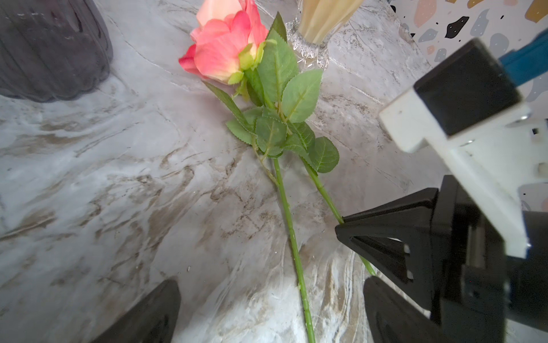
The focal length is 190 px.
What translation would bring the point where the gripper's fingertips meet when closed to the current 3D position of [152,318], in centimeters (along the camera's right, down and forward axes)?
(-4.6, 0.0, -2.1)

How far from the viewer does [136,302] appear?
137mm

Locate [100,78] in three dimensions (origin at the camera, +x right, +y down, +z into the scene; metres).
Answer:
(-0.153, -0.085, 0.173)

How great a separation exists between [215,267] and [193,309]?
3.0 cm

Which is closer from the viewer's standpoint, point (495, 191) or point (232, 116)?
point (495, 191)

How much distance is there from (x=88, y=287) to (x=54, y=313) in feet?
0.064

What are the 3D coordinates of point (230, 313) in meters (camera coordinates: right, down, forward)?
(-0.032, 0.101, 0.153)

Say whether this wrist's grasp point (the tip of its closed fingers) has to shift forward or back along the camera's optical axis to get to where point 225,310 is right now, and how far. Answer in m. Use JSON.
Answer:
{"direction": "forward", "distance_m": 0.057}

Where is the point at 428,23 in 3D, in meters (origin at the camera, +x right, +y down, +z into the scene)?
(0.395, -0.364, 0.481)

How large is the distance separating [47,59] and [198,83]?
11.3 centimetres

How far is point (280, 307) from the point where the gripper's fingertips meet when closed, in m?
0.090

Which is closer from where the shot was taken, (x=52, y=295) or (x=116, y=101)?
(x=52, y=295)

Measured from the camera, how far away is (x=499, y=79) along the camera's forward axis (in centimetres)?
7.5

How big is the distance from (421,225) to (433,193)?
1.43 inches

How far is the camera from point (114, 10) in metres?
0.214

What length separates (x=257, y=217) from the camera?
0.611 ft

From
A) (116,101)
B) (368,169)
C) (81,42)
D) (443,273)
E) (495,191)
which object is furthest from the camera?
(368,169)

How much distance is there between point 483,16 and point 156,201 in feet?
2.257

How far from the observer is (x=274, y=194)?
20.1cm

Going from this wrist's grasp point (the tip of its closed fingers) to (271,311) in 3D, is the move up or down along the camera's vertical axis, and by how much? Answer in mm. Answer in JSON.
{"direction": "down", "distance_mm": 55}

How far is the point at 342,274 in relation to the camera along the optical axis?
19.5 cm

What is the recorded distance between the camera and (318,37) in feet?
0.808

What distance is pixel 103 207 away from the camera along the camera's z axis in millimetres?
150

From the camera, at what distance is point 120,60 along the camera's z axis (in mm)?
196

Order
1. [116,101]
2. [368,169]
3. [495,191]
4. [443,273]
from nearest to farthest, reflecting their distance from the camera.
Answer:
1. [495,191]
2. [443,273]
3. [116,101]
4. [368,169]

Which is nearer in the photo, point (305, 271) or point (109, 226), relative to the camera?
point (109, 226)

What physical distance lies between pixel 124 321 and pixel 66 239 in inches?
4.55
